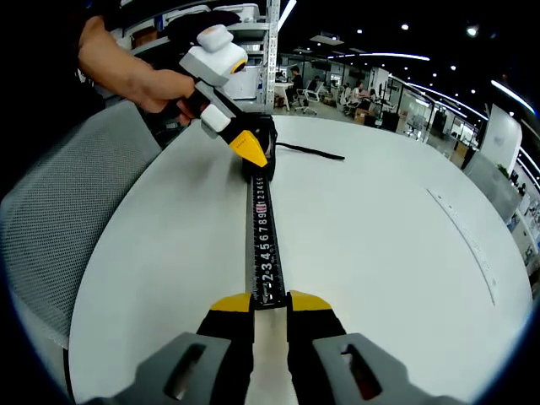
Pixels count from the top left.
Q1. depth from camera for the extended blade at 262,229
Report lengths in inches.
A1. The depth is 6.6 in.

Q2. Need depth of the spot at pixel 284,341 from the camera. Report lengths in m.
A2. That's 0.105 m.

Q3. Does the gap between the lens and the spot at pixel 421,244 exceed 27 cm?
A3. nope

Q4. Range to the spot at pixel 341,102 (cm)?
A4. Roughly 439.9 cm.

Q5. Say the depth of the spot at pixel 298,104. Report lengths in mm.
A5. The spot at pixel 298,104 sits about 4099 mm away.

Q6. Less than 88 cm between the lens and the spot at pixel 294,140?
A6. yep

